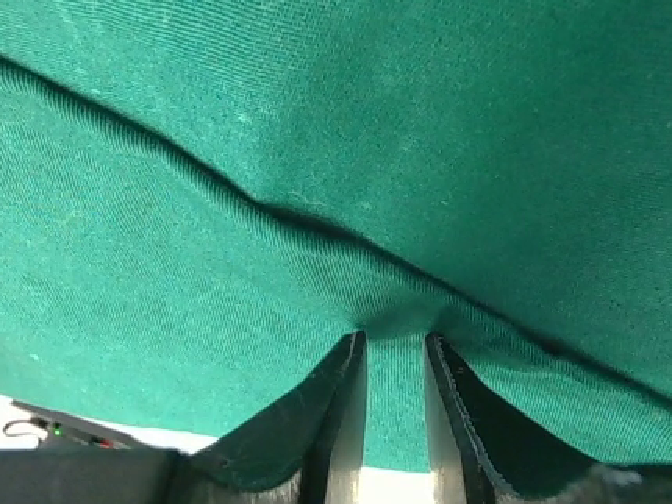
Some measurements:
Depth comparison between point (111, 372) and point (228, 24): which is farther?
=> Point (111, 372)
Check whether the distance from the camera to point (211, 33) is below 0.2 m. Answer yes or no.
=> Yes
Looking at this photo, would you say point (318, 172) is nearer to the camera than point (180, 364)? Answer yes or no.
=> Yes
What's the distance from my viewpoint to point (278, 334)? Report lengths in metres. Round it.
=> Roughly 0.16 m
